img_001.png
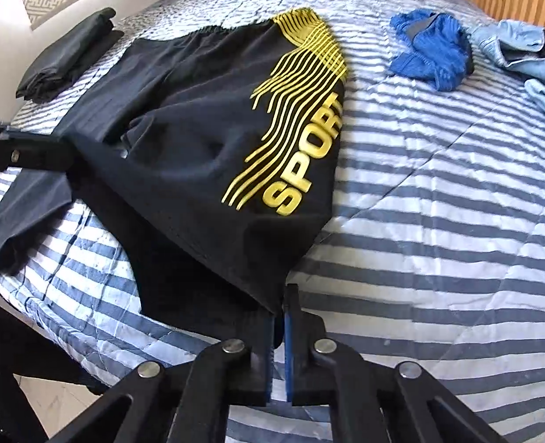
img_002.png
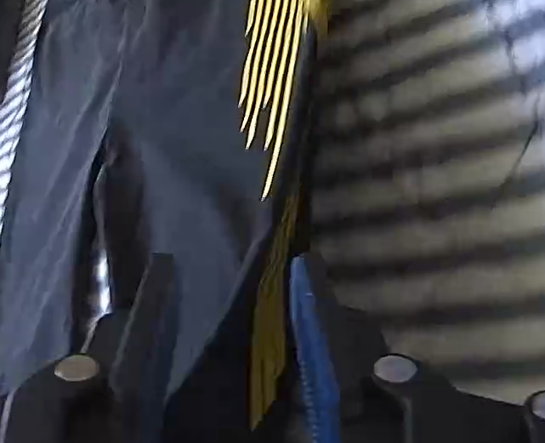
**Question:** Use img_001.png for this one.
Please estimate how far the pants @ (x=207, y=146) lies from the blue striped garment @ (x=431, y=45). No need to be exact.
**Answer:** 11 inches

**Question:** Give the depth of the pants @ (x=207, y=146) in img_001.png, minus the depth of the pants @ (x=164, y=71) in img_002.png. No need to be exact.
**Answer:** -5 inches

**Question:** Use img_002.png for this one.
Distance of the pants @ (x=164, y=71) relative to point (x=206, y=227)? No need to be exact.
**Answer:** 5 inches

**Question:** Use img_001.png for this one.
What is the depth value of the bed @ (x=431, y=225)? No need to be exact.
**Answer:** 6 inches

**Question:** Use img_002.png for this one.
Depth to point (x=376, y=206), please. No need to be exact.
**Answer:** 9 inches

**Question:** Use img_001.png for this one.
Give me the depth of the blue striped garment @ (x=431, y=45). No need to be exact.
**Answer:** 9 inches

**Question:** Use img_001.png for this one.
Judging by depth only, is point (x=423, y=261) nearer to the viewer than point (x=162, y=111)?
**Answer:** yes

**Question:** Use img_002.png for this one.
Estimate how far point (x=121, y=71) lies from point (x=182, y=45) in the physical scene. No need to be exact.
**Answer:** 3 inches

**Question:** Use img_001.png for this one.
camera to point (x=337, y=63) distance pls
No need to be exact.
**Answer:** 10 inches

